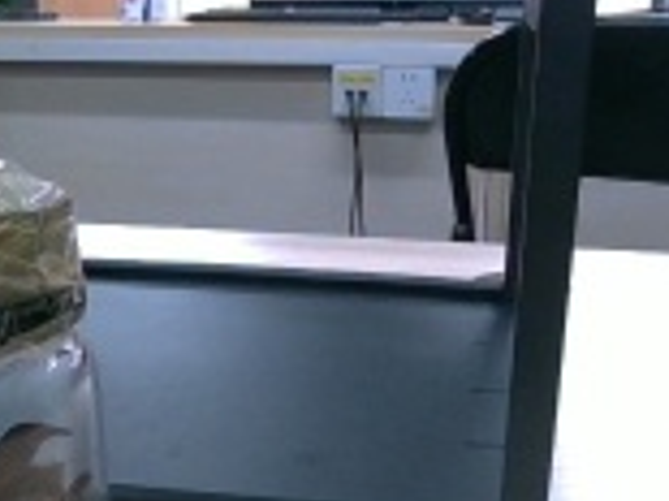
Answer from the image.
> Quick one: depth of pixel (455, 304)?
458 millimetres
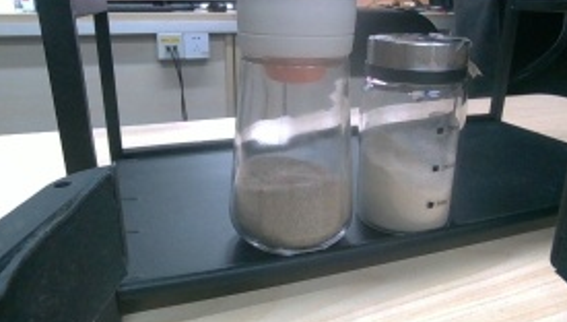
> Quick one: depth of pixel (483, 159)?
432 millimetres
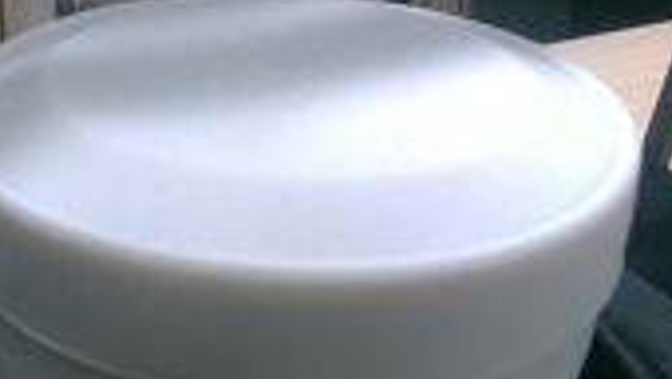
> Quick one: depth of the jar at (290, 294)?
55 millimetres
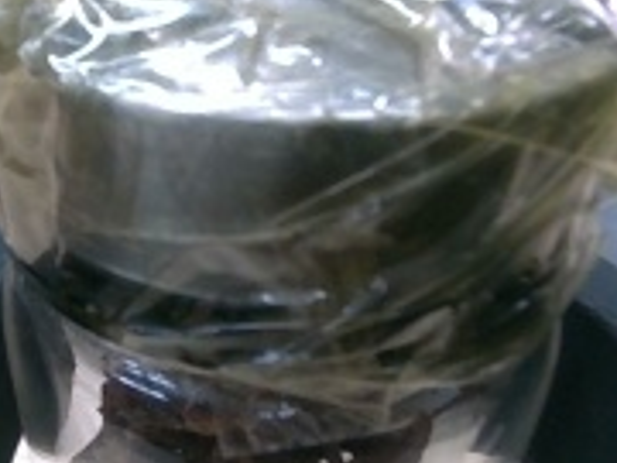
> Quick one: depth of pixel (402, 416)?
68 millimetres
